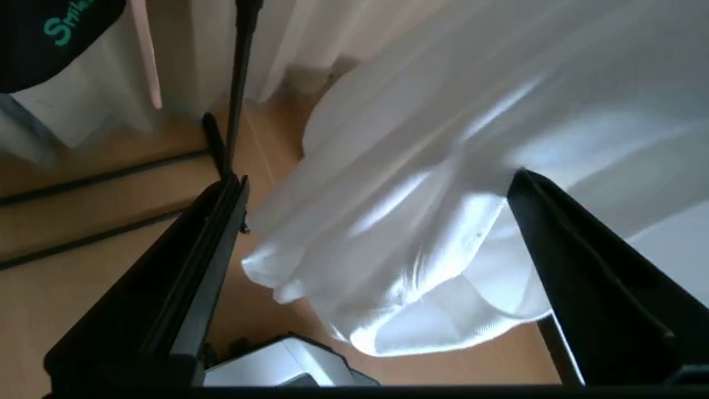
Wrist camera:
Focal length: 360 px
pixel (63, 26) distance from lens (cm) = 50.8
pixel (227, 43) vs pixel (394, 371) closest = pixel (227, 43)
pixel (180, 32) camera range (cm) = 77.0
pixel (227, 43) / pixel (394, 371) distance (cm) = 113.0
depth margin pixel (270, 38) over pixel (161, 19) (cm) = 16.4
